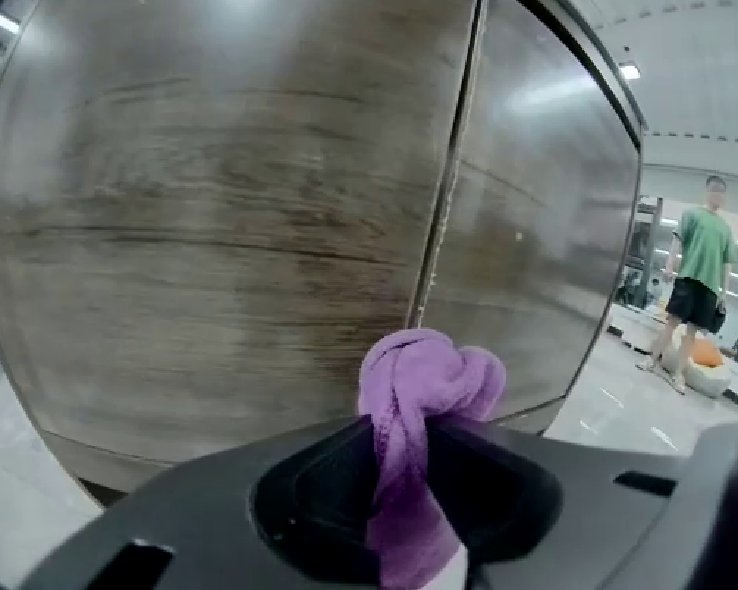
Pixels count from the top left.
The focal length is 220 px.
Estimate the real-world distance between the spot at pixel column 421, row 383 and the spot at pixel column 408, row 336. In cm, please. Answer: About 3 cm, straight-line.
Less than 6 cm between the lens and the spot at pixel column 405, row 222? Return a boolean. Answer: false
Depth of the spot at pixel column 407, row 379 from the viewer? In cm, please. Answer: That's 9 cm.
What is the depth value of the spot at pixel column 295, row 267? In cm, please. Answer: It's roughly 12 cm from the lens.
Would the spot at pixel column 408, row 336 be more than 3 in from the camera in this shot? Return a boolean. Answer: true
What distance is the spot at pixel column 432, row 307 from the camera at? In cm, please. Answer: Somewhere near 16 cm.
